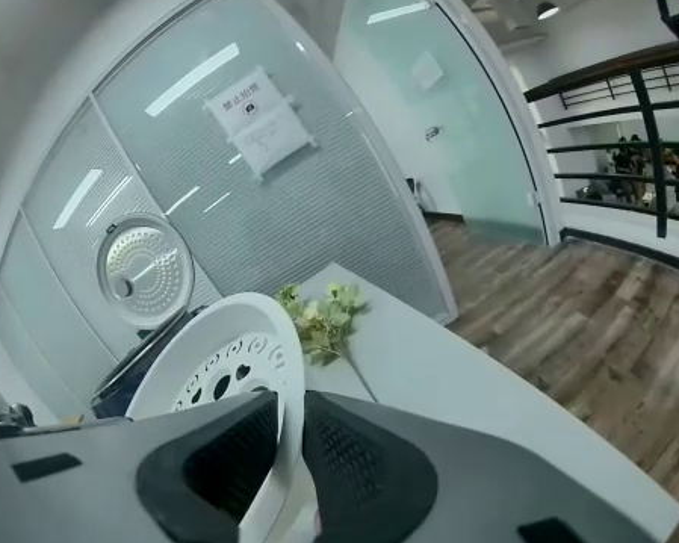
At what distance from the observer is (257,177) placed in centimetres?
99.8

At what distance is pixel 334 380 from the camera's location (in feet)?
1.175

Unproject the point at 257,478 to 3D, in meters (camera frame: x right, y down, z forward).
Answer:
(-0.032, 0.095, 0.077)

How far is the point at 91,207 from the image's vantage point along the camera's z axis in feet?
2.735

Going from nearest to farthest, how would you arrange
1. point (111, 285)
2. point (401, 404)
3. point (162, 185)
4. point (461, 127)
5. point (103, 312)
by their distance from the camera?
point (401, 404)
point (111, 285)
point (162, 185)
point (103, 312)
point (461, 127)

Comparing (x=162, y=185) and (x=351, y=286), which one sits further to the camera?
(x=162, y=185)

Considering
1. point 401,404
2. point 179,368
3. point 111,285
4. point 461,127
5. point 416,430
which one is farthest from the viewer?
point 461,127

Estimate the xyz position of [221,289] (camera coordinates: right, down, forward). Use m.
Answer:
(-0.629, 0.096, 1.108)

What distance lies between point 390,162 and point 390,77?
1311 millimetres

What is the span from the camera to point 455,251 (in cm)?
201.6

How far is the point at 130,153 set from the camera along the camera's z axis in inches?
32.21

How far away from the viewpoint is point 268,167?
987 mm

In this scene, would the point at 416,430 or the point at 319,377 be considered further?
the point at 319,377

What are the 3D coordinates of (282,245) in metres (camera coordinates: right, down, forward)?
(-0.284, -0.131, 1.109)

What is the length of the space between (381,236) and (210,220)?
876mm

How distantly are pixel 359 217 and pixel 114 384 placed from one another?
111.2 cm

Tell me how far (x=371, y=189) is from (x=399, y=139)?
171.8 centimetres

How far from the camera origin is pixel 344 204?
1109mm

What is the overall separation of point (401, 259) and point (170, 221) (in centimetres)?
124.6

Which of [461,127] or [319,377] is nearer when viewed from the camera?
[319,377]

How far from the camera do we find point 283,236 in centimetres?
109.8

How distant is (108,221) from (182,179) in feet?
1.854

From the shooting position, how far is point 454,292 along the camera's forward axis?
1.593 m
